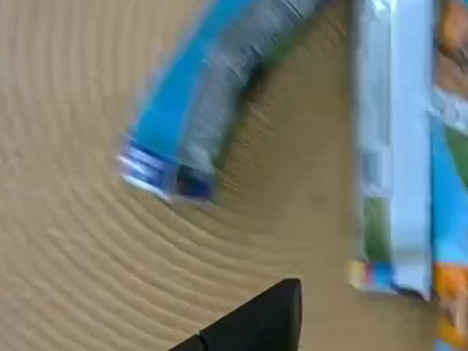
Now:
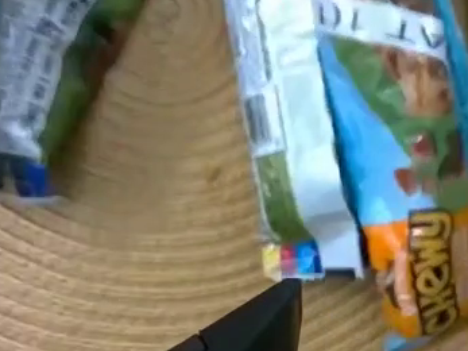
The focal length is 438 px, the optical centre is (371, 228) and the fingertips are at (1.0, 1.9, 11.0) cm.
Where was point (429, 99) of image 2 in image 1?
out of view
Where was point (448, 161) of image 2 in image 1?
out of view
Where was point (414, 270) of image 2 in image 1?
out of view
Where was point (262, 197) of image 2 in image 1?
[363, 226]
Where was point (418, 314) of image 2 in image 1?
out of view
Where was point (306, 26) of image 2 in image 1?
[423, 109]
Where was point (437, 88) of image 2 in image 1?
out of view
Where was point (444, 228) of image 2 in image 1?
out of view
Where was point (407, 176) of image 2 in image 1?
out of view
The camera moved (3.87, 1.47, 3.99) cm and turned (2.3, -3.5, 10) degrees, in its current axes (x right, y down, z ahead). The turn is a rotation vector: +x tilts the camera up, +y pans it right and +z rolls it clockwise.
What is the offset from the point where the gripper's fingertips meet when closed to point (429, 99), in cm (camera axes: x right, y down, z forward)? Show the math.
Same point in image 1: out of view, so can't triangulate
Depth by eye ≈ 11.3 cm
Right of the camera = (x - centre x) · depth / focal length = (429 - 371) · 11.3 / 438 = 1.5 cm
Down from the camera = (y - centre y) · depth / focal length = (99 - 228) · 11.3 / 438 = -3.3 cm
Offset = (right, down, depth) - fingertips = (1.5, -3.3, 11.3) - (1.0, 1.9, 11.0) = (0.5, -5.2, 0.3) cm
Between the fingers? no
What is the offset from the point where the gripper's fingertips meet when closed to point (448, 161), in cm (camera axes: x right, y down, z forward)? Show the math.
Same point in image 1: out of view, so can't triangulate
Depth by eye ≈ 11.6 cm
Right of the camera = (x - centre x) · depth / focal length = (448 - 371) · 11.6 / 438 = 2.0 cm
Down from the camera = (y - centre y) · depth / focal length = (161 - 228) · 11.6 / 438 = -1.8 cm
Offset = (right, down, depth) - fingertips = (2.0, -1.8, 11.6) - (1.0, 1.9, 11.0) = (1.0, -3.7, 0.6) cm
Between the fingers? no
